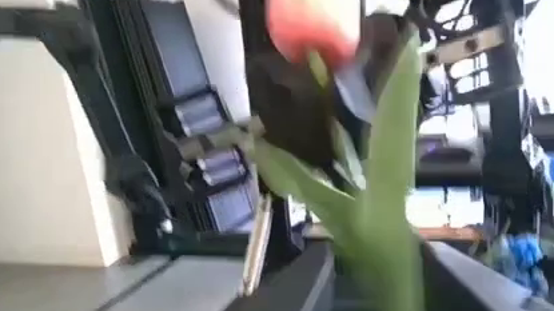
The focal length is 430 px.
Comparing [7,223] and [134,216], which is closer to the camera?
[134,216]

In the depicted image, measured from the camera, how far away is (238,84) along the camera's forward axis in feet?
10.979

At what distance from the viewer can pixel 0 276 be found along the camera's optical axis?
3.022 metres

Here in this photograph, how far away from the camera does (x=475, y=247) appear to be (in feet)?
1.848

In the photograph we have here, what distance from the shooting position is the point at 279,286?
78 mm

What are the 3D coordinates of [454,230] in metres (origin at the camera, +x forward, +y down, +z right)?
(0.673, 0.122, 0.291)

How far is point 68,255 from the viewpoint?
10.019ft

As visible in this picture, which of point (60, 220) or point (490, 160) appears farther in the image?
point (60, 220)

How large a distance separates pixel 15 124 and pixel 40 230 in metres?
0.694

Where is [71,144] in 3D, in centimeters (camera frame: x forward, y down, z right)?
(282.1, -5.5, -121.5)

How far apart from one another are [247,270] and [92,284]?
2.430 meters

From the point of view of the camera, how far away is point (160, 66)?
290.3 centimetres

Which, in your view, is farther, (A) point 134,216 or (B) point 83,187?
(B) point 83,187

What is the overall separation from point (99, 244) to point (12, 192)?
65.1cm

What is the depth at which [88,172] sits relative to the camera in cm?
285.9

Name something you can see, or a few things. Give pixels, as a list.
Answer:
- green stem (394, 278)

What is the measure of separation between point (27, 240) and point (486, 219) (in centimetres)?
323.5

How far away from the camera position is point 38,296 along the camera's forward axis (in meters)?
2.641
